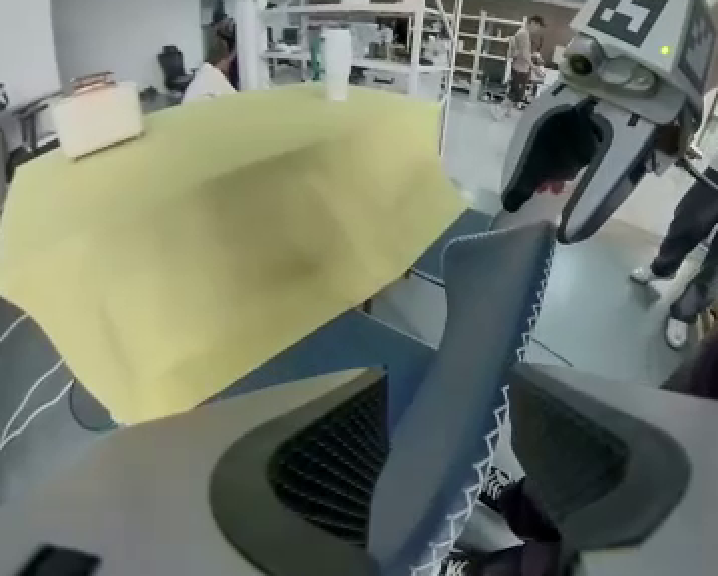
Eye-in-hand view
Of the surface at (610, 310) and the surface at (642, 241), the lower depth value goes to the surface at (610, 310).
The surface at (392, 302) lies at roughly 147.1 centimeters from the camera.
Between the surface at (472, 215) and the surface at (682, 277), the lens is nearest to the surface at (472, 215).
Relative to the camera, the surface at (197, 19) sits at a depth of 454.5 centimeters.
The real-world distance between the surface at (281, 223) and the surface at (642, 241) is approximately 226.8 centimeters.
